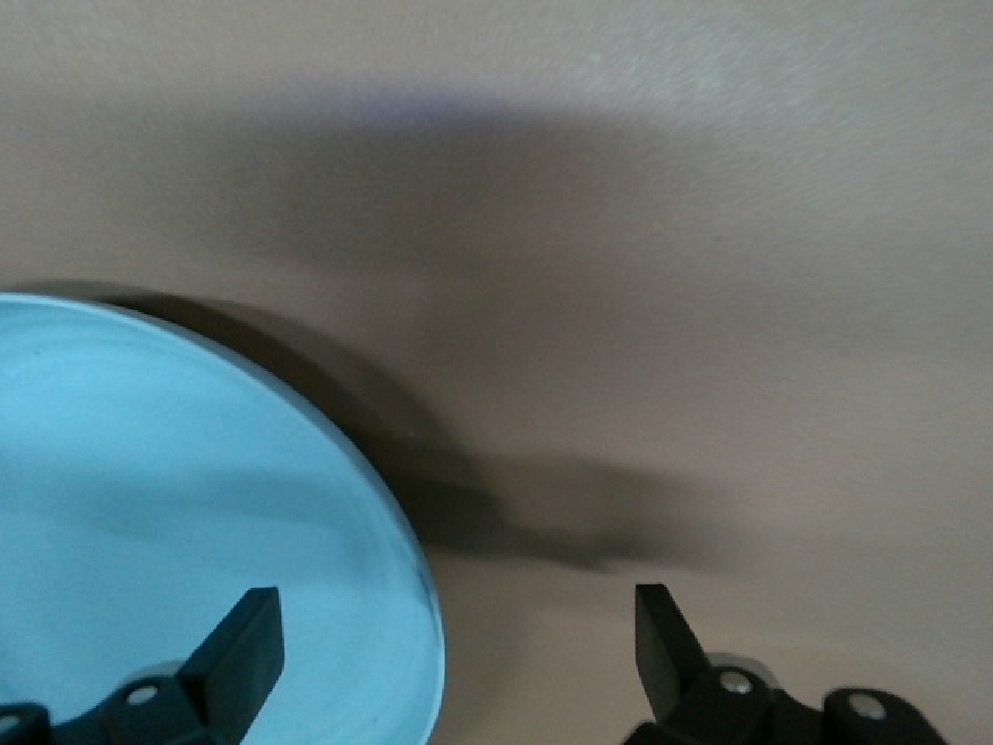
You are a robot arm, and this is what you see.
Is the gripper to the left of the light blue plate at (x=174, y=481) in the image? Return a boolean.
False
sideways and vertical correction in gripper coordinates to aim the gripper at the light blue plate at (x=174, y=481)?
Go 0.085 m left and 0.026 m up.
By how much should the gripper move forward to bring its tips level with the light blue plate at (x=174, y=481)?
Close to 0.017 m.
